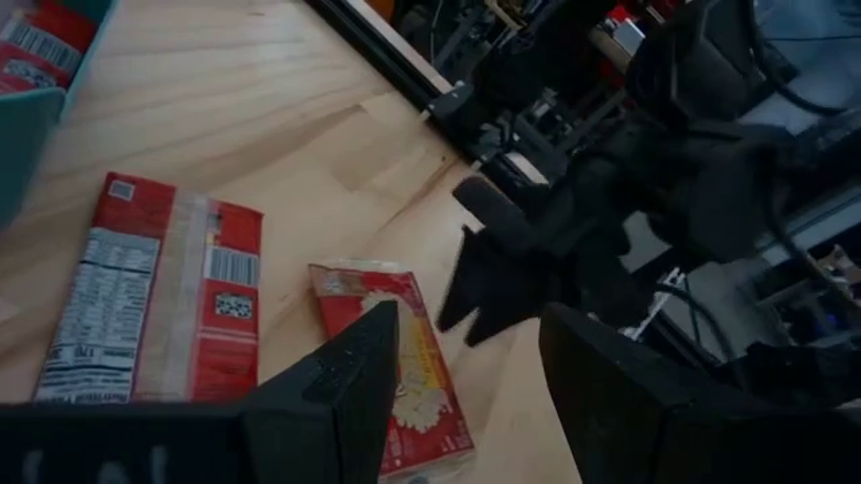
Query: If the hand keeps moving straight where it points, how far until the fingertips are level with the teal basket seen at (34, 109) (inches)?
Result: 3.5
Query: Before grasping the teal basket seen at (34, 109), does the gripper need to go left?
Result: Yes.
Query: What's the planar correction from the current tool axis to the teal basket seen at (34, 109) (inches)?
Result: 6.8 left and 1.9 up
